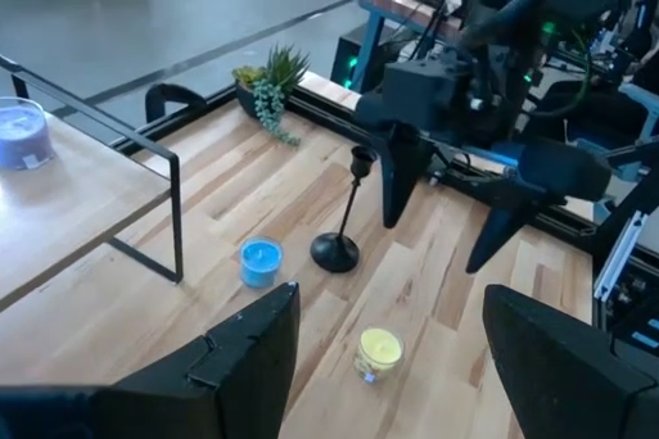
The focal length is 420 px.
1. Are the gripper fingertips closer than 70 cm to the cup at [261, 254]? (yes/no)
yes
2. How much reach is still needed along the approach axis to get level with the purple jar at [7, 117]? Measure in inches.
10.8 in
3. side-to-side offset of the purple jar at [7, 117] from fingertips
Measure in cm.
left by 31.2 cm
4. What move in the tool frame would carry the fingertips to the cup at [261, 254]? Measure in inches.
left by 4.9 in, down by 5.6 in, forward by 14.9 in
